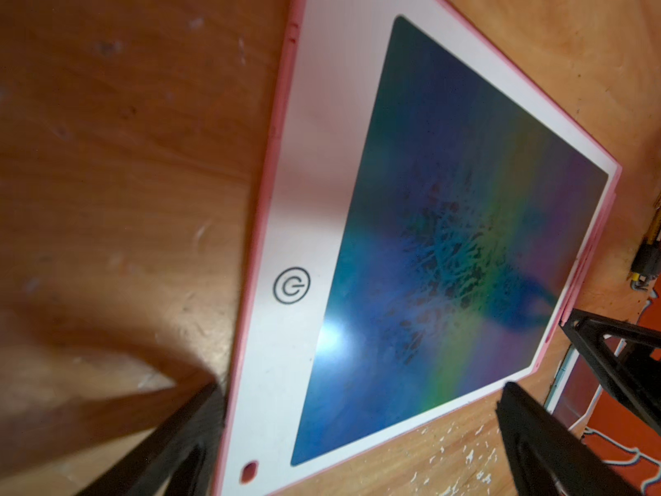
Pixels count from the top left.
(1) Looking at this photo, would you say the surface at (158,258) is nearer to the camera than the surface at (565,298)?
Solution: yes
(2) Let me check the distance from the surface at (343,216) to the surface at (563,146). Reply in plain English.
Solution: They're about 0.158 m apart.
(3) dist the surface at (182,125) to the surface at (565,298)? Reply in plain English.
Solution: Roughly 0.321 m.
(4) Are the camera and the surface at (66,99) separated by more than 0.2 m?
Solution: no
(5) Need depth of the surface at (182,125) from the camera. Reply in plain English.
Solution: 0.071 m from the camera.
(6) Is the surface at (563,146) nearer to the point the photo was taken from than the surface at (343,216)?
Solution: no
